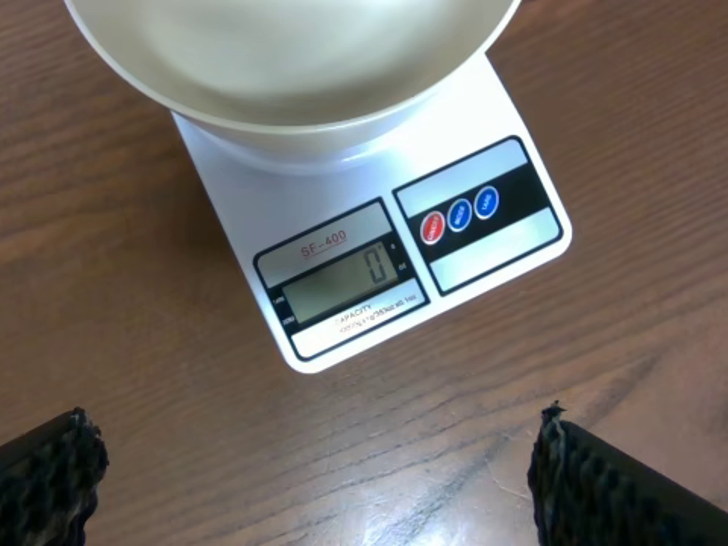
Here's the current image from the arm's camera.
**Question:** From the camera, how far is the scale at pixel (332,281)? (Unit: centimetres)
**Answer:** 23.1 centimetres

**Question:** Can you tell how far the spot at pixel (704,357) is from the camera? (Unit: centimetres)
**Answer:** 25.6 centimetres

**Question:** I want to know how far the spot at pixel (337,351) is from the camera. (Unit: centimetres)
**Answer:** 22.9 centimetres

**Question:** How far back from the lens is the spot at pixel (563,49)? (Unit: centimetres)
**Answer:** 27.5 centimetres

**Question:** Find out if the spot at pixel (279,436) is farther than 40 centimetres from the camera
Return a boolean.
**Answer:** false

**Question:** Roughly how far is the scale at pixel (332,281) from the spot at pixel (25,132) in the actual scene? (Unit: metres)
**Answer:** 0.186 metres

